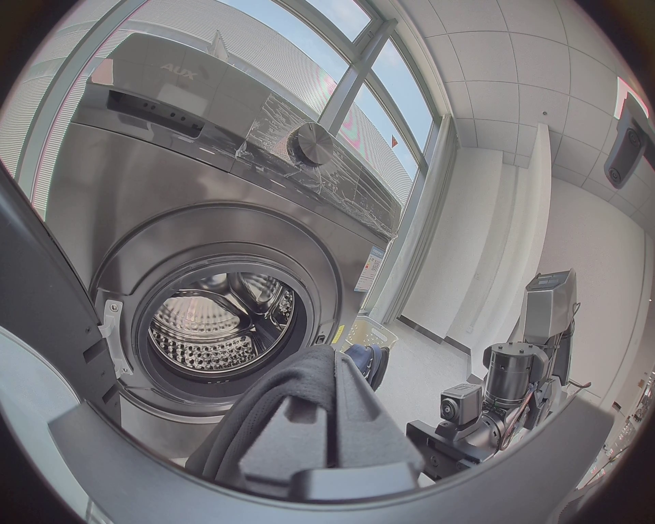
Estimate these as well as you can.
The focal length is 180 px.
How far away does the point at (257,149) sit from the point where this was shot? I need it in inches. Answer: 6.7 inches
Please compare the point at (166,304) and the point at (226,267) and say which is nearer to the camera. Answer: the point at (226,267)
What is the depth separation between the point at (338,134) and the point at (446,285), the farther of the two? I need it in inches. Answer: 40.0 inches
